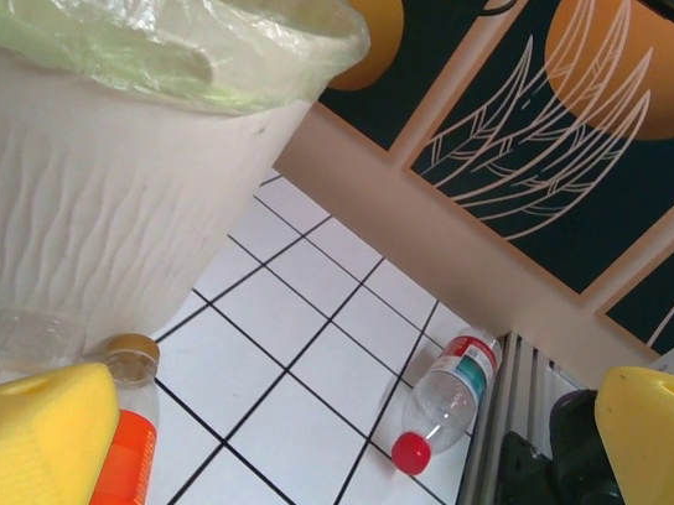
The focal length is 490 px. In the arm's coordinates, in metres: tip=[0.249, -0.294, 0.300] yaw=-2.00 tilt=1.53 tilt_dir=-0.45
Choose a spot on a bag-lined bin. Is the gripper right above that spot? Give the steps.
Bag-lined bin: at (79, 197)
Spot straight below the gripper: below the picture
Gap right in the picture ≈ -0.109 m
Gap up in the picture ≈ 0.176 m
Picture right, in the arm's axes = (cos(yaw), sin(yaw)) = (cos(-2.00), sin(-2.00)) = (-0.416, -0.909)
Picture up, in the arm's axes = (-sin(yaw), cos(yaw)) = (0.909, -0.416)
Move = gap right · picture right + gap up · picture up = -0.109 · (-0.416, -0.909) + 0.176 · (0.909, -0.416) = (0.205, 0.026) m
Goal = tip + move = (0.249, -0.294) + (0.205, 0.026) = (0.454, -0.268) m
Length of the move = √(0.205² + 0.026²) = 0.207 m
Lined up (within 0.02 m)? 0.207 ≥ 0.02, so no
